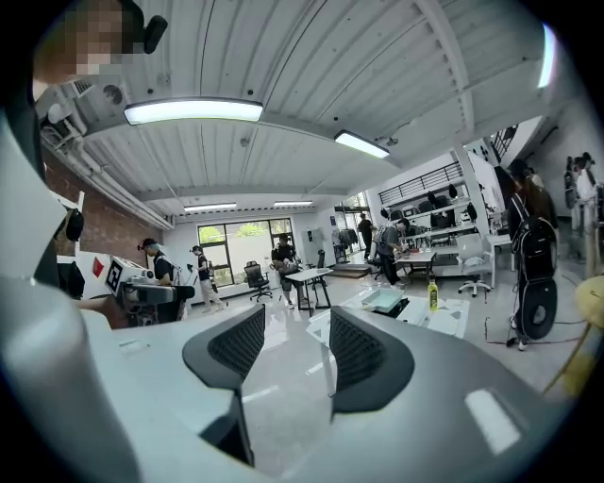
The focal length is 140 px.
* **the stove seen at (399, 308) distance from lens:** 0.59 m
* **lens-to-surface at (344, 240) distance:** 5.39 m
* **depth reading for the surface at (382, 274):** 3.66 m
